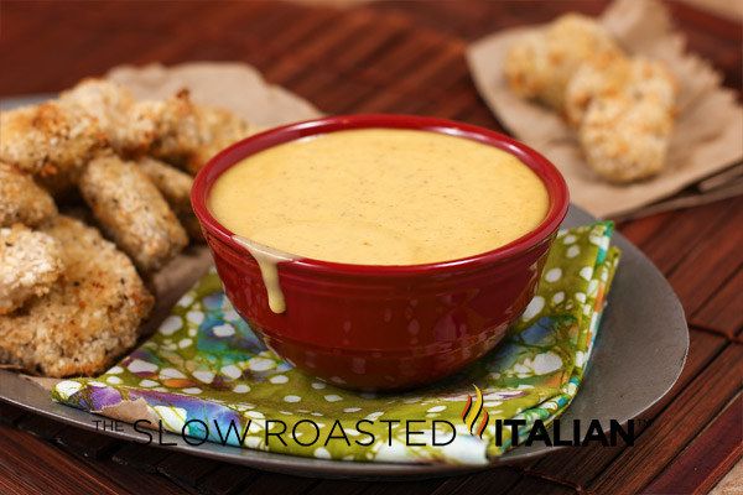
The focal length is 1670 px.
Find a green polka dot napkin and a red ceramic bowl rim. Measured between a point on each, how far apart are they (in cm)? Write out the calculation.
Green polka dot napkin: at (354, 425), depth ~ 48.1 cm
Red ceramic bowl rim: at (388, 121), depth ~ 57.3 cm
Offset in the image plane ~ 9.5 cm
Depth offset = 57.3 - 48.1 = 9.2 cm
Distance = sqrt(offset in the image plane**2 + depth offset**2) = sqrt(9.5**2 + 9.2**2) = 13.2 cm
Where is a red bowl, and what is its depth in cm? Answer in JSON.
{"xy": [384, 297], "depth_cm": 48.3}
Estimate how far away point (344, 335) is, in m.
0.496
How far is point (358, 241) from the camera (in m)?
0.496
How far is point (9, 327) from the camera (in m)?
0.526
